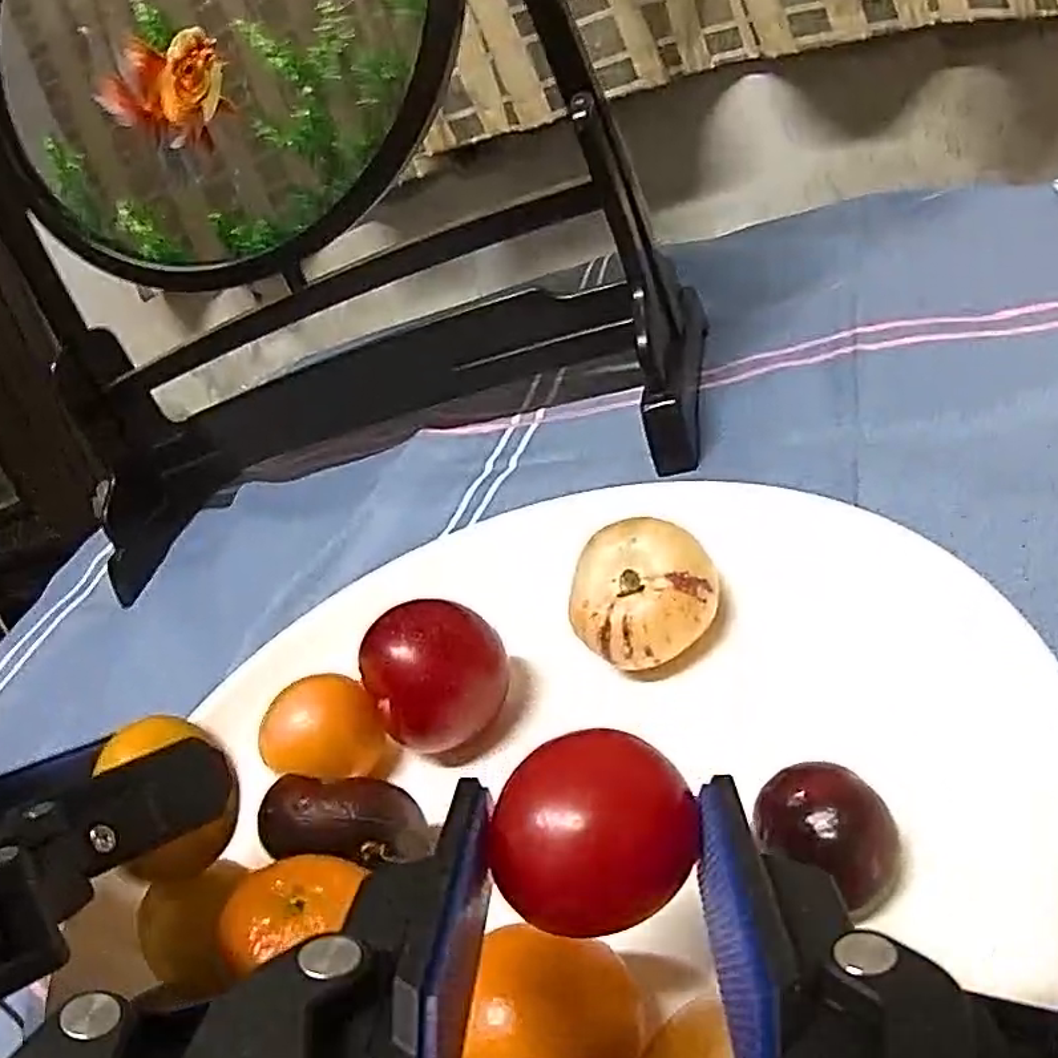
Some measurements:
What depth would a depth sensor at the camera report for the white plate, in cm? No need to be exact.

about 19 cm

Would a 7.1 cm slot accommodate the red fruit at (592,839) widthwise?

yep

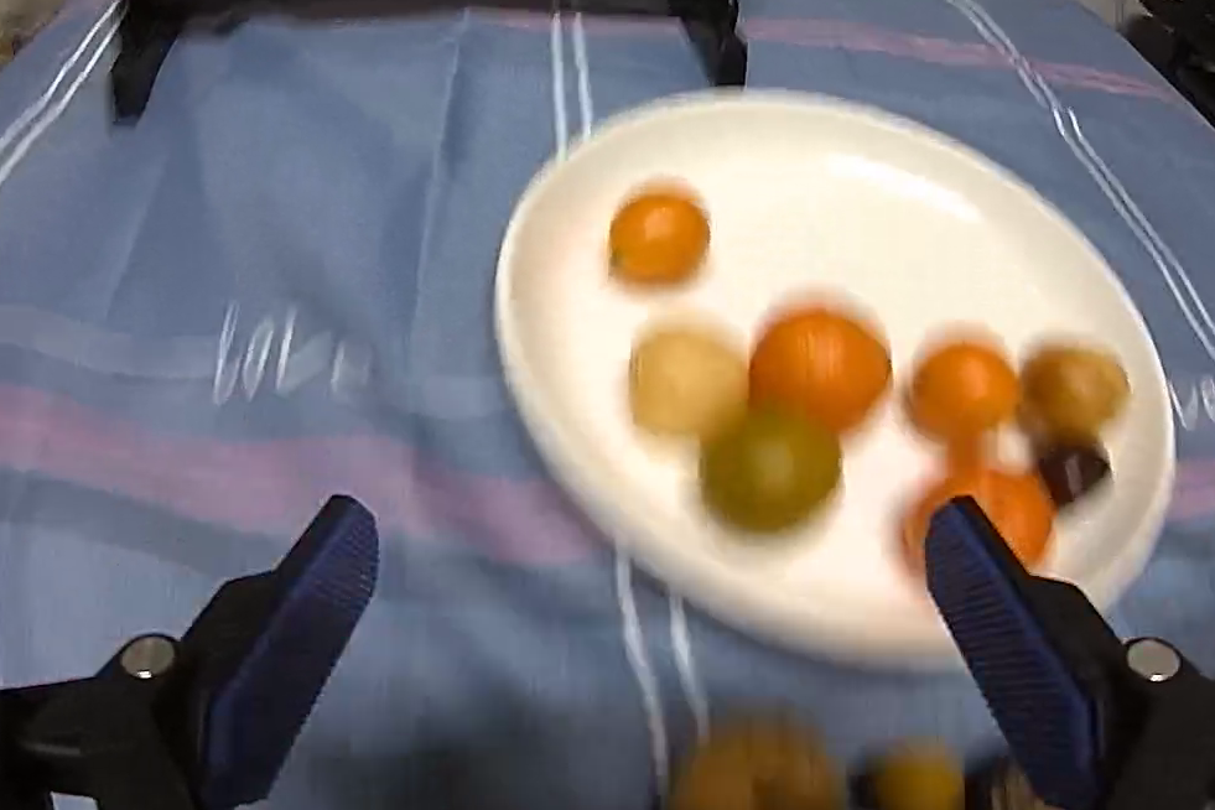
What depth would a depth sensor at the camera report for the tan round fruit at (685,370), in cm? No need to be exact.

about 22 cm

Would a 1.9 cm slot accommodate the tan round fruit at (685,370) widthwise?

nope

